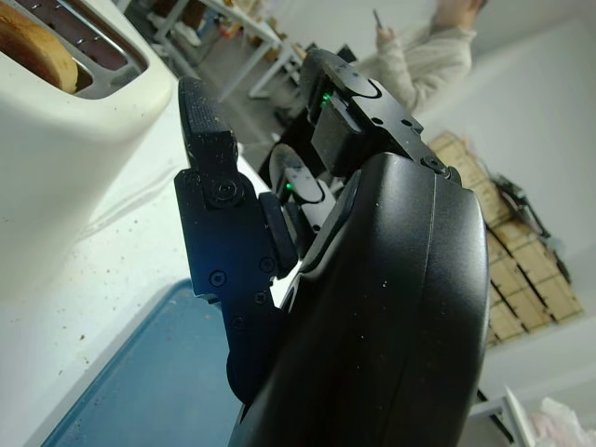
Need the camera-distance difference: the spot at pixel (440,120) minus the spot at pixel (114,28). [cm] 245.5
Need the camera-distance difference: the spot at pixel (118,242) minus the spot at pixel (397,336). [cm] 21.0
Need the camera-distance difference: the spot at pixel (575,198) minus the spot at pixel (214,290). [cm] 227.9
what depth is the spot at pixel (194,298) at
[cm] 28.9
Estimate the real-world distance between the spot at pixel (397,336) and the spot at pixel (214,290). [cm] 4.4
